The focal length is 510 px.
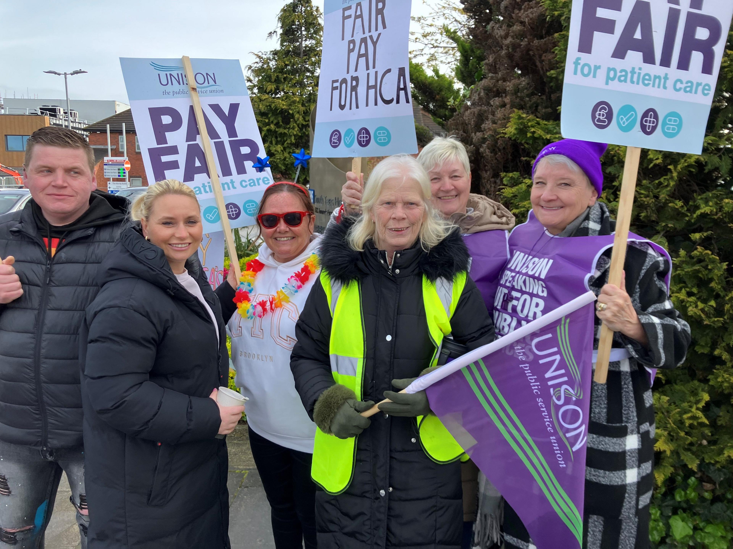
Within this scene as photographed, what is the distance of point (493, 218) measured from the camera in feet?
7.95

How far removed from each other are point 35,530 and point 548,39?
4.83 metres

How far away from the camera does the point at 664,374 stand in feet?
10.3

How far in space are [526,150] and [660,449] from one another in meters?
2.91

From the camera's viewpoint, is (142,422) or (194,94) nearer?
(142,422)

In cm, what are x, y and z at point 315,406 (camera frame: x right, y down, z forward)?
(-19, 49, 191)

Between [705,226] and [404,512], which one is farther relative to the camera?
[705,226]

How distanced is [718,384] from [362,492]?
2292 millimetres

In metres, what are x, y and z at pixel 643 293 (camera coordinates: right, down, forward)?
(1.01, 0.07, 1.88)

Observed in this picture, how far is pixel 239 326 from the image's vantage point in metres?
2.49

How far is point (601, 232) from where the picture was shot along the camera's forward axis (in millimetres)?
2018

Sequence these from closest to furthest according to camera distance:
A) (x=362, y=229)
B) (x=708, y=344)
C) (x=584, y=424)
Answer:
(x=584, y=424) → (x=362, y=229) → (x=708, y=344)

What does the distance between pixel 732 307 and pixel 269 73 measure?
16648 millimetres

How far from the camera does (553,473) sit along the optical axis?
178 centimetres

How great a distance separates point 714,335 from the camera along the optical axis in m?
2.99

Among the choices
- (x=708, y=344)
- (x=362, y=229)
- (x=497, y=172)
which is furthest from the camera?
(x=497, y=172)

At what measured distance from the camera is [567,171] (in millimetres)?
2008

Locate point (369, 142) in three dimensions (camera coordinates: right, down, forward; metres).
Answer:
(0.02, -0.69, 2.67)

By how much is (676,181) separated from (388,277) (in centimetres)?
218

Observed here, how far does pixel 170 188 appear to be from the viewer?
2.01m

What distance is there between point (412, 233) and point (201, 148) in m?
1.70

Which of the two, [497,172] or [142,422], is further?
[497,172]

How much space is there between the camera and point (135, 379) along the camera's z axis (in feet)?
5.75
